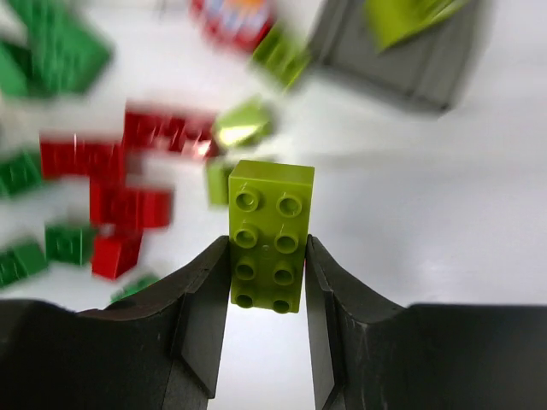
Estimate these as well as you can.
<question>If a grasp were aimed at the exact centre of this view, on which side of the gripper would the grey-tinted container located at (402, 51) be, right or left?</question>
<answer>right</answer>
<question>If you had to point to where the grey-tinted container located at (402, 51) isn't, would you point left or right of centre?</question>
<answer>left</answer>
